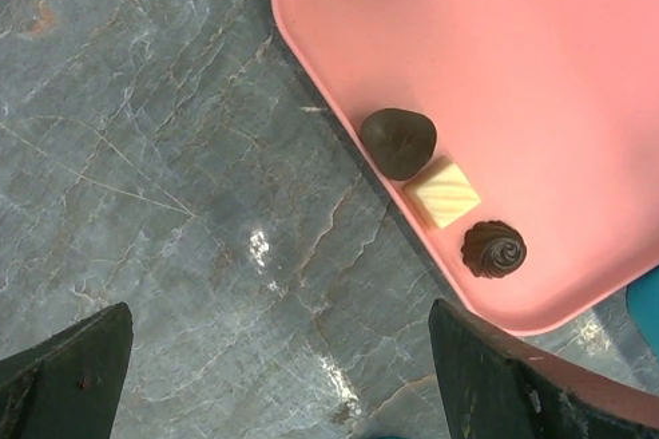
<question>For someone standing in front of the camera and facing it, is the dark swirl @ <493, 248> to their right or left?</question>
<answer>Left</answer>
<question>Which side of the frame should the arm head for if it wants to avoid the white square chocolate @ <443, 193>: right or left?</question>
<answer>Left</answer>
